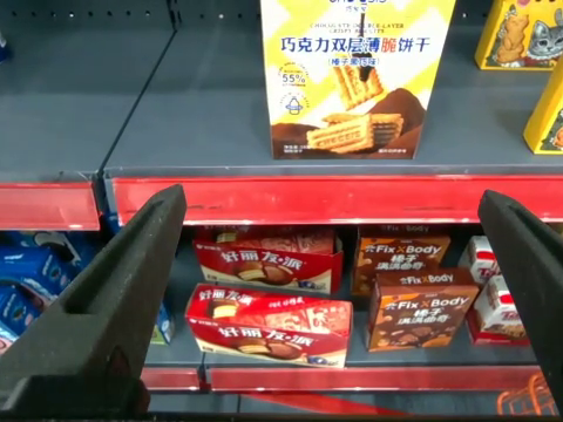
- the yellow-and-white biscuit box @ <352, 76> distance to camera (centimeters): 24
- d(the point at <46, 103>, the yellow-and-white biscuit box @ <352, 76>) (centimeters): 29
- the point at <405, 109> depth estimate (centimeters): 25
